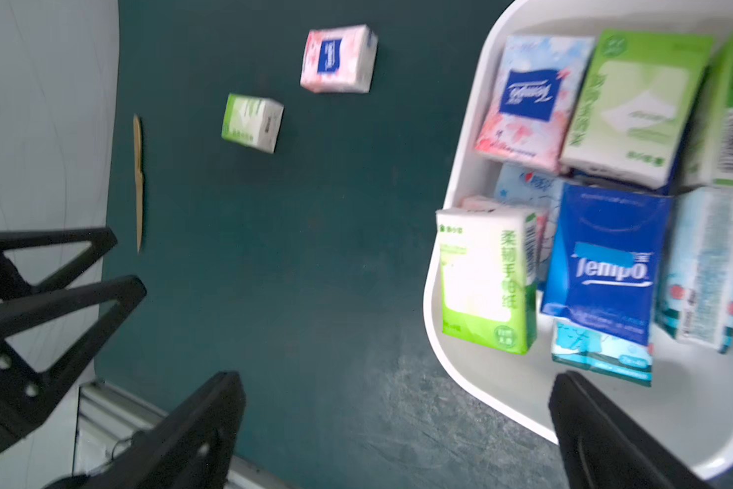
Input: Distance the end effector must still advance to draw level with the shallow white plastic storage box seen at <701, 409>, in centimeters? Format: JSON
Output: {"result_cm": 5.1}
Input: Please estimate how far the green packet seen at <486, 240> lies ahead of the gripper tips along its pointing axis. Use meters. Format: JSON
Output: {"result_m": 0.097}
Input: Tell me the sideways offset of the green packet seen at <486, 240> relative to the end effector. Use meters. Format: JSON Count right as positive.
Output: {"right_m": 0.051}
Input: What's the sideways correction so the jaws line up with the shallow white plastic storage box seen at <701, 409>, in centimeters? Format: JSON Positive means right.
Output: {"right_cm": 16.1}
